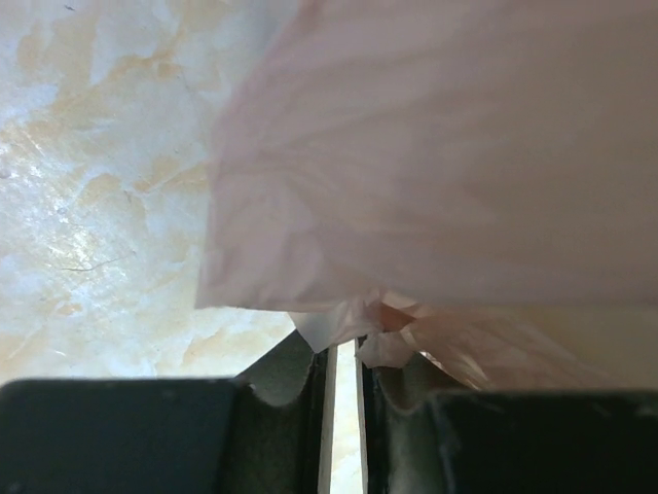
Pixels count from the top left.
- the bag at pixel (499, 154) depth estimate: 16.0 centimetres.
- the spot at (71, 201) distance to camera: 13.7 centimetres.
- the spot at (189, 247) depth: 15.4 centimetres.
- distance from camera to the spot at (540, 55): 14.8 centimetres.
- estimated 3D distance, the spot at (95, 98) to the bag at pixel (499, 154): 13.3 centimetres.
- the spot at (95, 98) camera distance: 12.6 centimetres.
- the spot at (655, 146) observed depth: 15.8 centimetres.
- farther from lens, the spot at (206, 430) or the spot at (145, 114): The spot at (145, 114).
